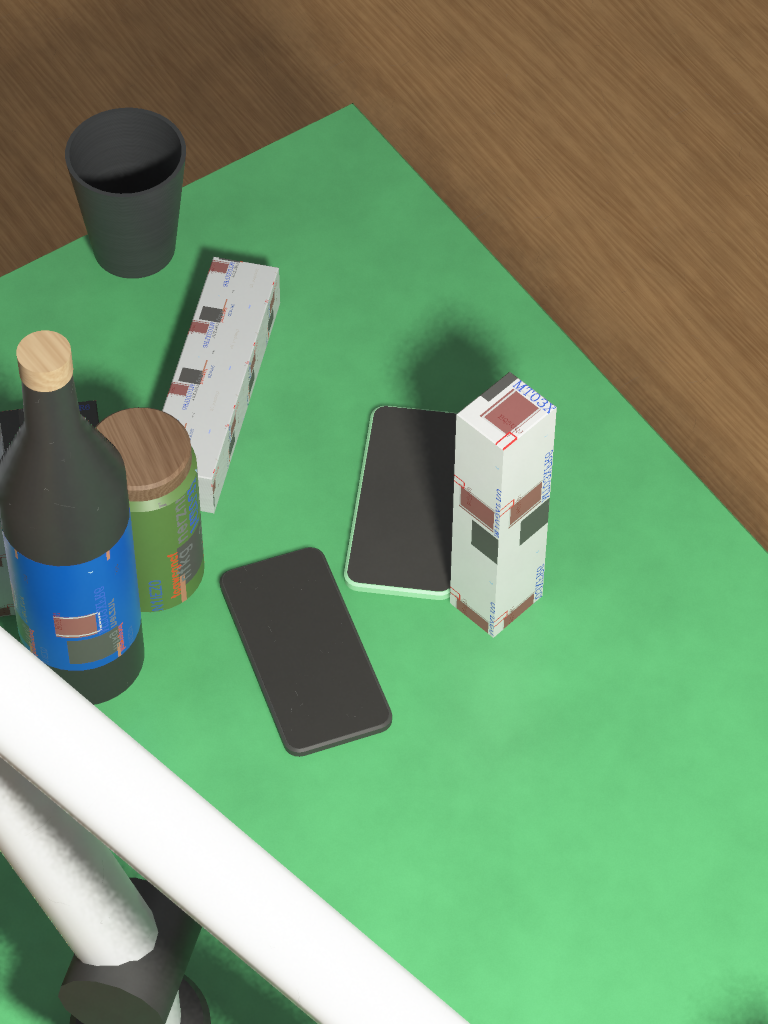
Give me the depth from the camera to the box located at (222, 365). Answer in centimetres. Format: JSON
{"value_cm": 208}
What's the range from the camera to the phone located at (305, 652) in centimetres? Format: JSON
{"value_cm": 198}
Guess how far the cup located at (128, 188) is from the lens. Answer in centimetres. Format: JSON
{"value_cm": 218}
